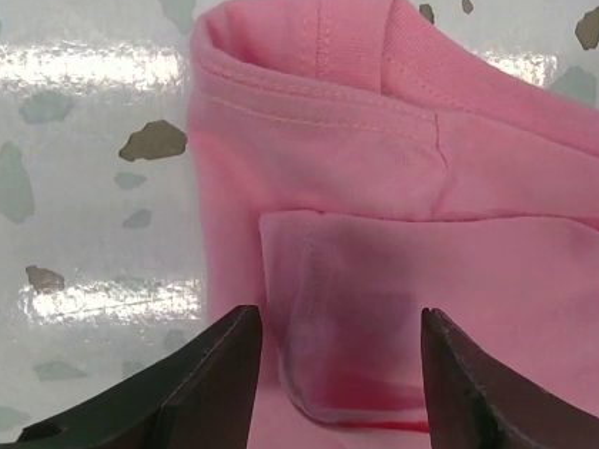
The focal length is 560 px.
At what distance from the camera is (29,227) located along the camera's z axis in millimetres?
167

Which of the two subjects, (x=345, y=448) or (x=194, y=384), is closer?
(x=194, y=384)

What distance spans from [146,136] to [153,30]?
2.9cm

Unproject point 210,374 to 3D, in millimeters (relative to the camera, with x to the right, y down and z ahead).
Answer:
(-15, 26, 100)

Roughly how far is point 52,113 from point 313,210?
3.03 inches

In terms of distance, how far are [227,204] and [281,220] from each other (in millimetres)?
16

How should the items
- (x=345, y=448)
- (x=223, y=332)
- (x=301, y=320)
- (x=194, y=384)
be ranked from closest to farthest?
(x=194, y=384) → (x=223, y=332) → (x=301, y=320) → (x=345, y=448)

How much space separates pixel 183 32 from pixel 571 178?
11.8 cm

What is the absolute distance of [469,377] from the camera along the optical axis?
92mm

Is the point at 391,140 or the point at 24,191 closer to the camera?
the point at 391,140

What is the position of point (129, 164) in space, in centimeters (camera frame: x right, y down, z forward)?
(-4.7, -1.7, 16.4)

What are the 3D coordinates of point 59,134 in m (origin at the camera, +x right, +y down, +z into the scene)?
(-0.066, -0.025, 0.162)

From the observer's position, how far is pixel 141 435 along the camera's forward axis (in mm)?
73

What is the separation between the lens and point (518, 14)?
0.507 feet

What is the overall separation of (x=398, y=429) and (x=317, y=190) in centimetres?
8.0

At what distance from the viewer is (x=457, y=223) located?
0.155 meters

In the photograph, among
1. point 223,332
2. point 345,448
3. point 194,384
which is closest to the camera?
point 194,384

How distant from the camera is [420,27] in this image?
0.154 m

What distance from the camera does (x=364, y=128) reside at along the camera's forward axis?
5.41 inches

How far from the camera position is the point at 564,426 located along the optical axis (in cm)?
6.9

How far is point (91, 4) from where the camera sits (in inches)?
6.09

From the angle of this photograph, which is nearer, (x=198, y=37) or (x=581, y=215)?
(x=198, y=37)
